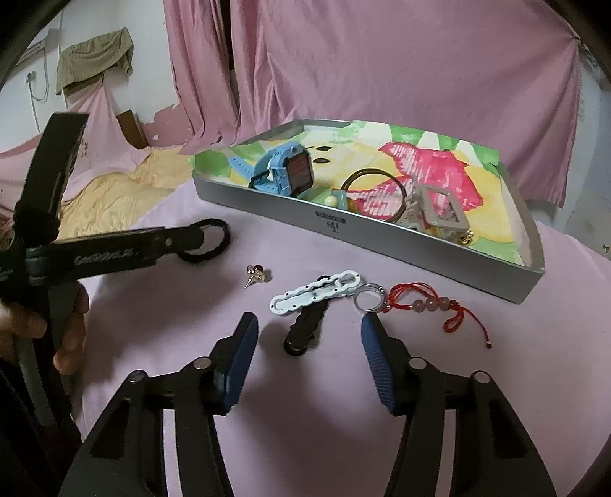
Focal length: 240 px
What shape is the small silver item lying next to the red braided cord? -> It is a round ring with an open middle.
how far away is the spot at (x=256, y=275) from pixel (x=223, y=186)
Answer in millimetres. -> 103 mm.
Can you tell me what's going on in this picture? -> A black gripper faces a table with a pink cloth, where small accessories lie in front of a shallow box holding a watch and other trinkets.
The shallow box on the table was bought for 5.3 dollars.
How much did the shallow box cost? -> 5.3 dollars
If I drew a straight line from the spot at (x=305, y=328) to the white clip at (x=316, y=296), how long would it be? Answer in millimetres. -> 21 mm.
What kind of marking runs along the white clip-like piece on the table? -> A row of small round dots or holes
